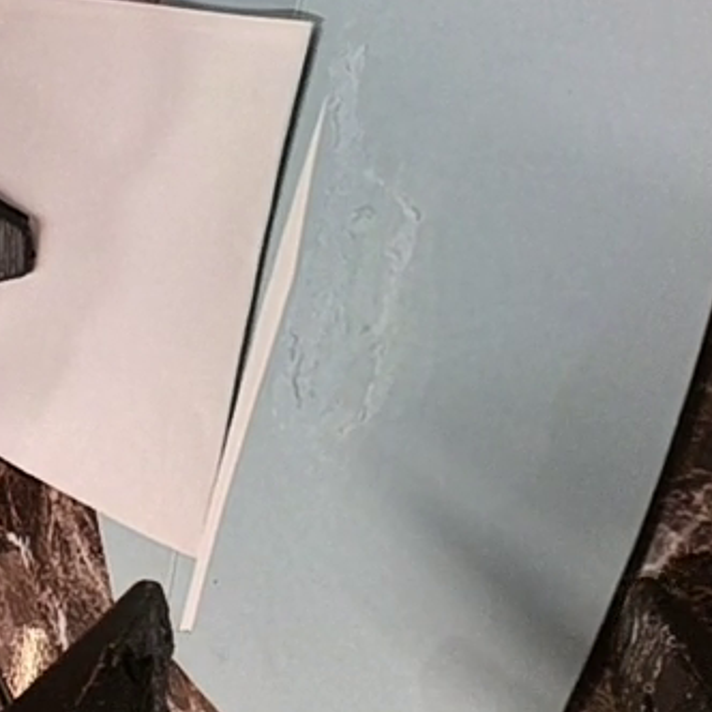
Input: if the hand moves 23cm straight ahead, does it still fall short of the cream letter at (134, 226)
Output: No
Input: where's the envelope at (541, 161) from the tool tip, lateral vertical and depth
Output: Right by 2cm / up by 5cm / forward by 5cm
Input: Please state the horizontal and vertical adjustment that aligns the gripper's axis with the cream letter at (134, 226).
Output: Left by 6cm / up by 2cm
